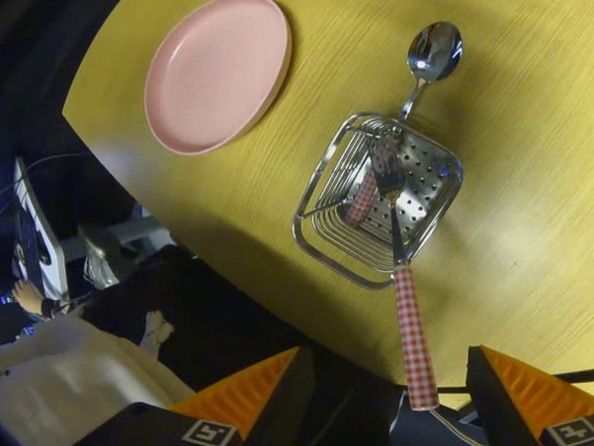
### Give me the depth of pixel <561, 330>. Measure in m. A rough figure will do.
It's roughly 0.21 m from the lens.

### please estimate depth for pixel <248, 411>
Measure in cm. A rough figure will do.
Roughly 9 cm from the viewpoint.

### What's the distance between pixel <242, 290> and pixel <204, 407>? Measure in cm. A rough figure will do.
I'd say 30 cm.

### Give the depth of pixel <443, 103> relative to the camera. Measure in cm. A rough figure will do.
23 cm, roughly.

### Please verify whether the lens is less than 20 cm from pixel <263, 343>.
No

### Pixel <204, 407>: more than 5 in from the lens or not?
No

